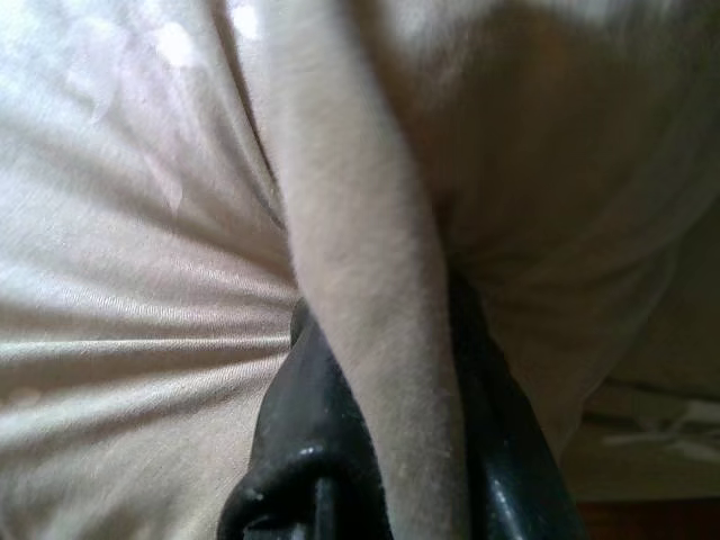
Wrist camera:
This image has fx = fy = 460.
Of the spot at (244, 484) and the spot at (115, 124), which lies nearer to the camera? Tell me briefly.

The spot at (244, 484), by the look of it.

Looking at this photo, what's the depth of the spot at (135, 500) (cm)? Tell me briefly.

Its depth is about 10.2 cm.

does the spot at (252, 104) exceed 3 cm in distance from the camera

yes

